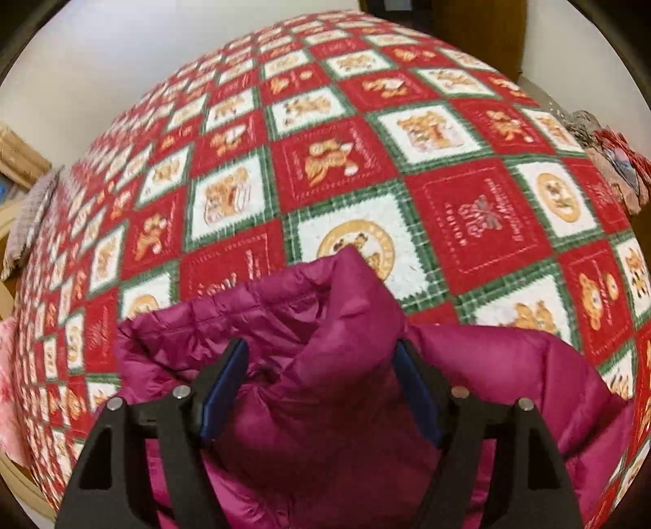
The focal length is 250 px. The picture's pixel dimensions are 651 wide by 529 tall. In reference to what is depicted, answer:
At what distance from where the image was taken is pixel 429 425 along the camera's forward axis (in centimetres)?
6.2

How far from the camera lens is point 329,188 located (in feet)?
0.52

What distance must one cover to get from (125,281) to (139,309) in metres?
0.04

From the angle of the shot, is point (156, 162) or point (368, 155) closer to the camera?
point (368, 155)

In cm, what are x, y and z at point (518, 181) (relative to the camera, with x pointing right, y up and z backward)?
(14.5, 7.1, -12.7)

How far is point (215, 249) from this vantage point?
0.544 feet

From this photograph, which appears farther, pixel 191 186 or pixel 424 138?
pixel 191 186

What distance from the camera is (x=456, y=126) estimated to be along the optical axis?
0.507 ft

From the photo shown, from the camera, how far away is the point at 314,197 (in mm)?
160

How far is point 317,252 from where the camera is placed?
14.6cm

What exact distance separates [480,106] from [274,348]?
27.1 centimetres

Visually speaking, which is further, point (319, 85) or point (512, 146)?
point (319, 85)

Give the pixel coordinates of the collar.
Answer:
(346, 293)

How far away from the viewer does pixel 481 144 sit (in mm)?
144

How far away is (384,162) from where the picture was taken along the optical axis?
157 mm

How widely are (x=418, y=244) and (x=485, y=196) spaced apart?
63mm

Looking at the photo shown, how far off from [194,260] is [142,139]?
33.6 cm

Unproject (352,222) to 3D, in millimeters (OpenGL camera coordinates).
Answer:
(21, 34, -147)
